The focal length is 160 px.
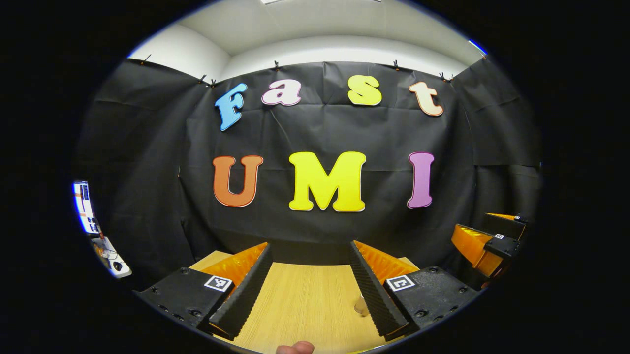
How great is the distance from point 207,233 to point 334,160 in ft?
1.674

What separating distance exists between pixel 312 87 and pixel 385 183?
1.270 ft

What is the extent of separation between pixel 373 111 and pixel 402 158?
0.177 metres

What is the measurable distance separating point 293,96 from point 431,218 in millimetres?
605

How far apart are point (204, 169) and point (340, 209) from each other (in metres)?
0.453

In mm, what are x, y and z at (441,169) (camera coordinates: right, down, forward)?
(407, -33, 380)

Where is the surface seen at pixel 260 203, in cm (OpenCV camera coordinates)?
(-15.0, 7.7, 41.6)

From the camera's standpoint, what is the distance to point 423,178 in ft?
1.250

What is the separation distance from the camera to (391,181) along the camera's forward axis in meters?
0.387

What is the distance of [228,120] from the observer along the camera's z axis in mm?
427

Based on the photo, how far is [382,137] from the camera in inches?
15.33

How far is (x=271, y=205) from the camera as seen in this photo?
414mm

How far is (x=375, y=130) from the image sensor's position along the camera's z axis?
0.392m

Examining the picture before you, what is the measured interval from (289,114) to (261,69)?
0.940 ft

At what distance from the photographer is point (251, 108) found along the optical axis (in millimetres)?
424

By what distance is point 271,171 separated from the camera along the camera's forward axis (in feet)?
1.383

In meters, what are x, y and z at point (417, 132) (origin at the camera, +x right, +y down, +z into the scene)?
(0.314, -0.162, 0.386)

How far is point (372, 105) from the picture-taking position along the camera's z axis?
0.401 m
